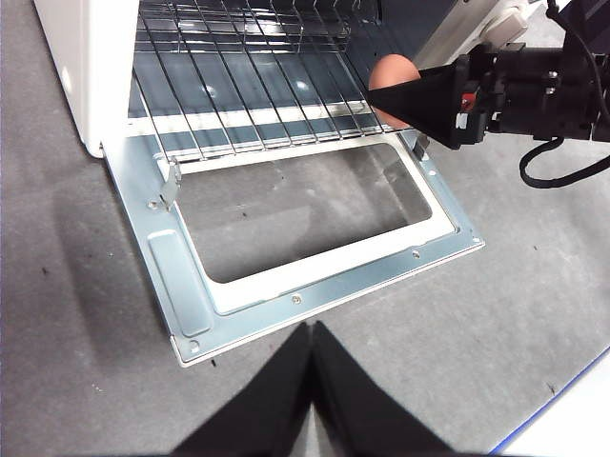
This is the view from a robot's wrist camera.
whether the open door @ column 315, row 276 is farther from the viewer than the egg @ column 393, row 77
No

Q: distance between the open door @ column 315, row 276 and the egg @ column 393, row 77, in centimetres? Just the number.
18.1

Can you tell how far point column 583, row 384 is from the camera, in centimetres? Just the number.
43.4

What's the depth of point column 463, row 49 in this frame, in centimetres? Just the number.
38.8

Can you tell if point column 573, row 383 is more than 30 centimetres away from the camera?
Yes

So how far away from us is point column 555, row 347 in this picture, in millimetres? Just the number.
442

